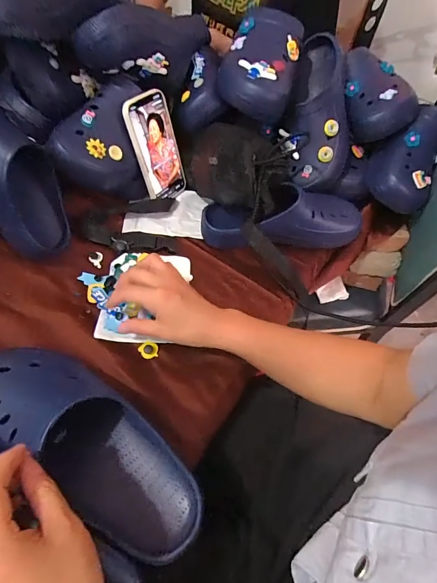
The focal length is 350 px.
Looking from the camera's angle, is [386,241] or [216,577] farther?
[386,241]

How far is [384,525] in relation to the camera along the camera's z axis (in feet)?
0.809

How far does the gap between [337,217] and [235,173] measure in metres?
0.177

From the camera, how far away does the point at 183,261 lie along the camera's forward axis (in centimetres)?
53.7

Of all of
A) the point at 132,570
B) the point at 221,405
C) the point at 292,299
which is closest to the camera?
the point at 132,570

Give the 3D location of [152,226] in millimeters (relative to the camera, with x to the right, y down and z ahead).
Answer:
(-110, -106, 582)

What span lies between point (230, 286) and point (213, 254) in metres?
0.069

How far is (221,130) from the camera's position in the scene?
0.586 metres

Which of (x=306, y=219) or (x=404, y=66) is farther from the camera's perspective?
(x=404, y=66)

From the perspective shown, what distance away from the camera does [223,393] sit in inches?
17.44

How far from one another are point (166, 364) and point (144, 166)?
0.314 m

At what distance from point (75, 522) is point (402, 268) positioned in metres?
0.675

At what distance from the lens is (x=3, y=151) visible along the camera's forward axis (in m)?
0.429

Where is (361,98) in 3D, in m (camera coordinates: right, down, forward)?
(0.246, -0.333, 0.608)

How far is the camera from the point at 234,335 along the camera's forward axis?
41.4 cm

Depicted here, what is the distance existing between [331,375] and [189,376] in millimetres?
173

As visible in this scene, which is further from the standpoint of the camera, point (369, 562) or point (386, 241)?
point (386, 241)

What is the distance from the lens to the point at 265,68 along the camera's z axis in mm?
516

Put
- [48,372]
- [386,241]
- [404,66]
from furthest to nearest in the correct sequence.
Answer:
[404,66], [386,241], [48,372]

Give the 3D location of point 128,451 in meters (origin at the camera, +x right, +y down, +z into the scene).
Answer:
(-0.093, 0.166, 0.367)

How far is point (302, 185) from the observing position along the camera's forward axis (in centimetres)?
62.9

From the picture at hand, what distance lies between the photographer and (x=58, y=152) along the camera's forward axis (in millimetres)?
477

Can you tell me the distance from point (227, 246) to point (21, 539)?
0.430 meters
